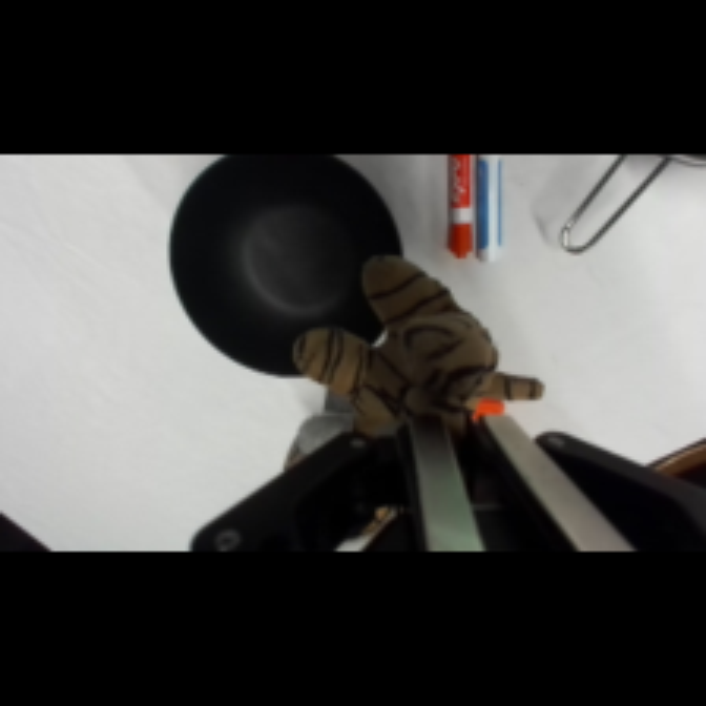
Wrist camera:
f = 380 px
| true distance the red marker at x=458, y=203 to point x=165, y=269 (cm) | 26.3 |
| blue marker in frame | Y |
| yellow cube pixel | Not found |
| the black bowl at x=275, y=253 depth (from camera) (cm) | 33.9 |
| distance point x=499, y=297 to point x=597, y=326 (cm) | 9.7 |
